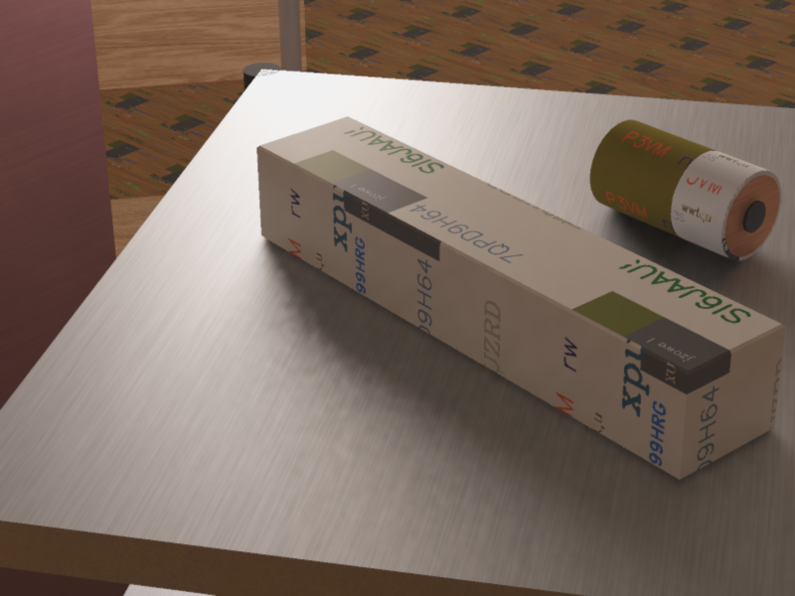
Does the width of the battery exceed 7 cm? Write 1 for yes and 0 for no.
0
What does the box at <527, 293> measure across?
5.4 cm
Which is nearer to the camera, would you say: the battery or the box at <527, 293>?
the box
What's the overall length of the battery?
6.8 cm
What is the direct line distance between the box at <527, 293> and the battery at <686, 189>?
10.9 cm
